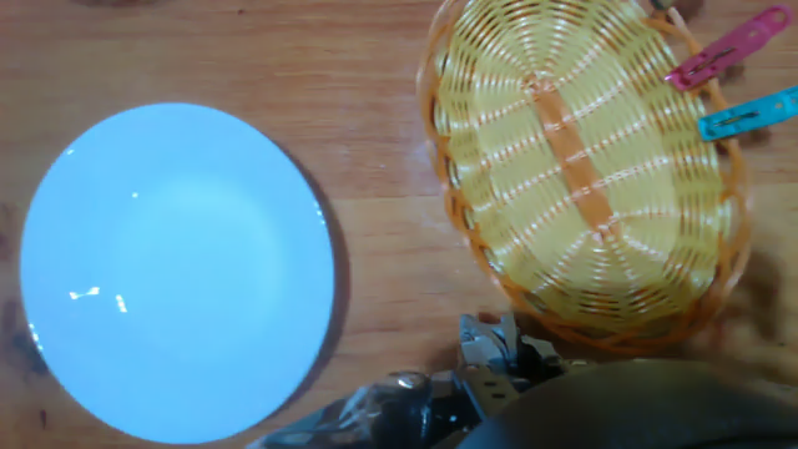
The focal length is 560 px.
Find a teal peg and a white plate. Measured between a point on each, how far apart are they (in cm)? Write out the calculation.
Teal peg: at (747, 115), depth ≈ 28.5 cm
White plate: at (168, 270), depth ≈ 36.7 cm
Offset across the image ≈ 33.6 cm
Depth offset = 36.7 − 28.5 = 8.2 cm
Total distance = √(offset across the image² + depth offset²) = √(33.6² + 8.2²) = 34.6 cm
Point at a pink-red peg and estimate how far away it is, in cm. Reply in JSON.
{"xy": [717, 56], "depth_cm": 28.5}
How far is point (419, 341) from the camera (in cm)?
34.1
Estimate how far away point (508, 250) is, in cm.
32.9
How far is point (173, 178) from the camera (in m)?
0.360
